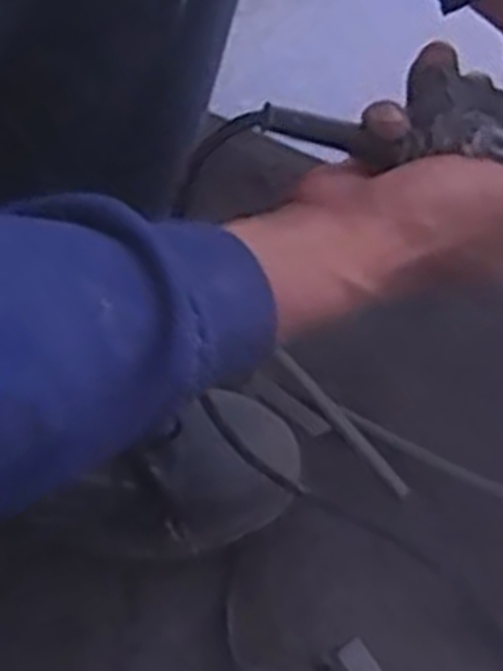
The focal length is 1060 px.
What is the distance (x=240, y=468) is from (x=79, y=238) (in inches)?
12.38

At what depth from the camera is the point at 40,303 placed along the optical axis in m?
0.34

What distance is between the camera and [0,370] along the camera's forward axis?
314 mm

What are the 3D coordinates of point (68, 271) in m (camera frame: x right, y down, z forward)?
(-0.059, -0.020, 0.350)

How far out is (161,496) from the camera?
63.0 cm

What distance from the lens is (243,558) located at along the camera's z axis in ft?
2.23

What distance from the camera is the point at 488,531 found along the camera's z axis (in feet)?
2.32

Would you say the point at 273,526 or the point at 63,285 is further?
the point at 273,526

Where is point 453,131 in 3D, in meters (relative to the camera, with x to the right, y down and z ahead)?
(0.083, -0.084, 0.447)

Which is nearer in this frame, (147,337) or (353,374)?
(147,337)

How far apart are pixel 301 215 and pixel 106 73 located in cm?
12.8

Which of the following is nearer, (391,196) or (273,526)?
(391,196)

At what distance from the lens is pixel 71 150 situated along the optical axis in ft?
1.68

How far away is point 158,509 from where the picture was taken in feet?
2.08

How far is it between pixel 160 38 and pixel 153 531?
0.30 meters

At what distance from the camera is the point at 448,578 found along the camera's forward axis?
67.0 centimetres

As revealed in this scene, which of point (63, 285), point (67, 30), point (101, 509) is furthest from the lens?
point (101, 509)

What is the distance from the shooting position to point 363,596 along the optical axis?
2.204 ft

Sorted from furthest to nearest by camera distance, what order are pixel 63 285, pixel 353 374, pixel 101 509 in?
pixel 353 374
pixel 101 509
pixel 63 285

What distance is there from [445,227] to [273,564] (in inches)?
12.76

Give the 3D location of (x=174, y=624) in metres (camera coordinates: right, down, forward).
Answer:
(-0.049, 0.183, 0.661)

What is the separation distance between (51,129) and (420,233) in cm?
18.4

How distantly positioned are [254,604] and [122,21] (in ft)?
1.20
